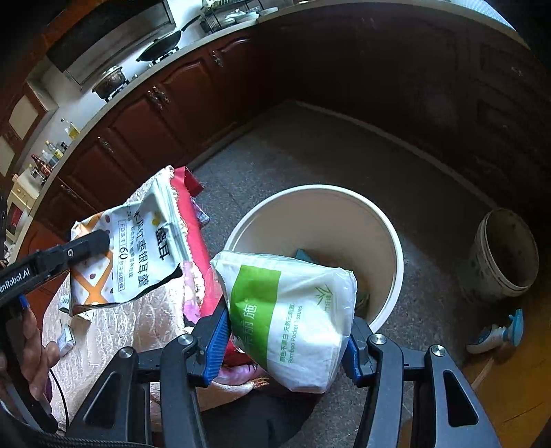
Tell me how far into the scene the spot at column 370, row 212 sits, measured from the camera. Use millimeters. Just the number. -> 302
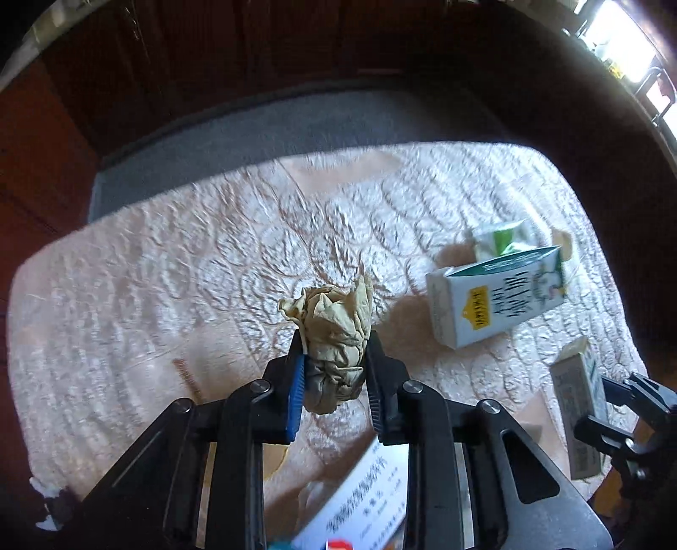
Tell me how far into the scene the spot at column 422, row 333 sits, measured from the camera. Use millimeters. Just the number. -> 177
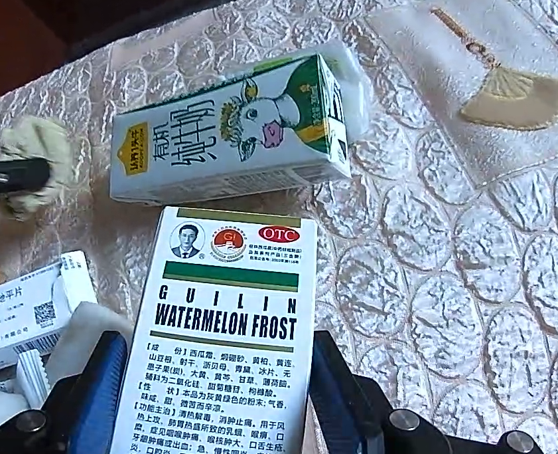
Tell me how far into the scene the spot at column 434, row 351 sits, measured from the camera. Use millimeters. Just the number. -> 150
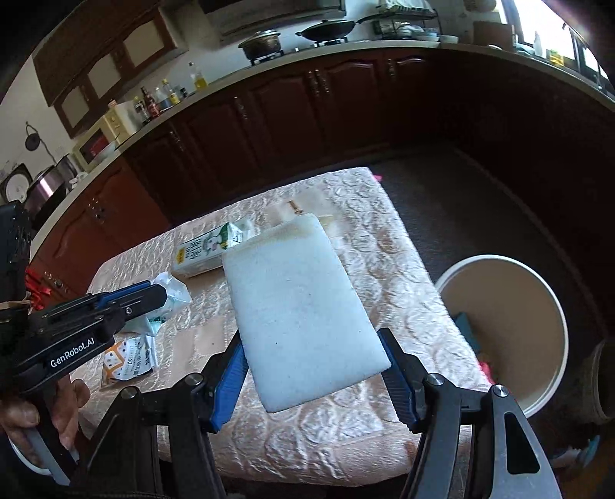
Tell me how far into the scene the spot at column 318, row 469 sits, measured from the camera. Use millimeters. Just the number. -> 122
